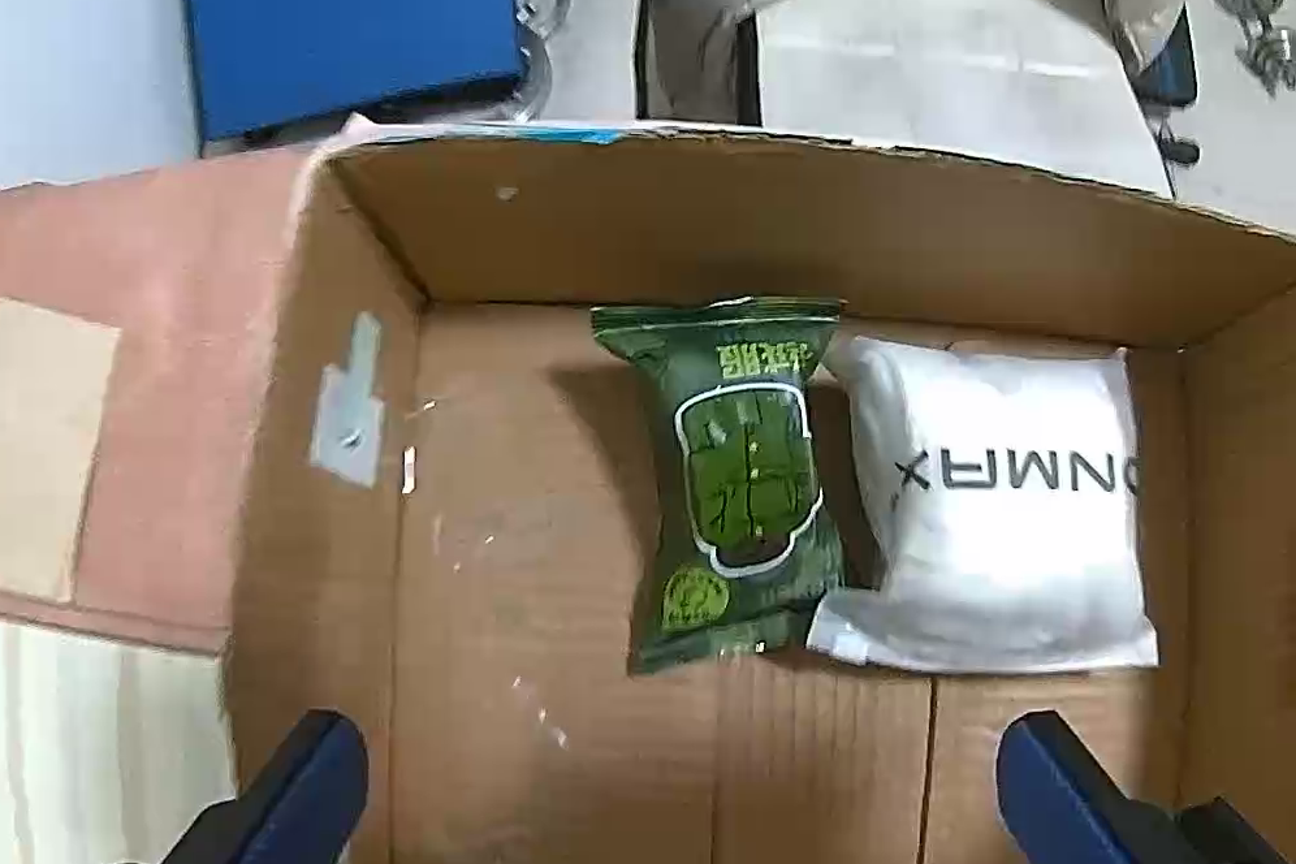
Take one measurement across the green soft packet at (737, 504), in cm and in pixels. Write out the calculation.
Real size ≈ 11.6 cm
Edges: (712, 304), (757, 652)
Size in the image = sqrt((757 - 712)^2 + (652 - 304)^2) = 351 px
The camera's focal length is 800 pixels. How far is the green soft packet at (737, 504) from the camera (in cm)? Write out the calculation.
Distance from the camera = focal length * real size / size in the image = 800 * 11.6 / 351 = 26.4 cm
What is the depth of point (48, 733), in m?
0.272
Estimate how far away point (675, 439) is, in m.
0.243
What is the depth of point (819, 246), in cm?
24.4
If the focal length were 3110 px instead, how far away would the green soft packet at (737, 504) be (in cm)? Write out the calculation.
Distance from the camera = focal length * real size / size in the image = 3110 * 11.6 / 351 = 102.8 cm
